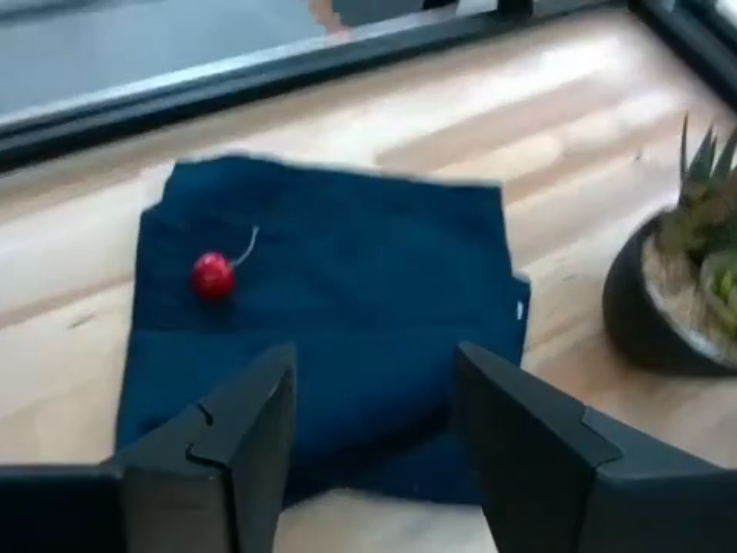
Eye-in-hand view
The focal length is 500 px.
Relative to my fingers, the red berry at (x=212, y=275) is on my left.
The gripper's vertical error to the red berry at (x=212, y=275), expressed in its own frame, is 3.2 centimeters down.
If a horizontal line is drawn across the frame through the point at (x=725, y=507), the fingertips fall above it.
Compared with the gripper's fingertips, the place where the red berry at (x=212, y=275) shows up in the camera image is higher.
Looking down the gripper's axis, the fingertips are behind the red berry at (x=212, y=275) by 15.3 centimeters.
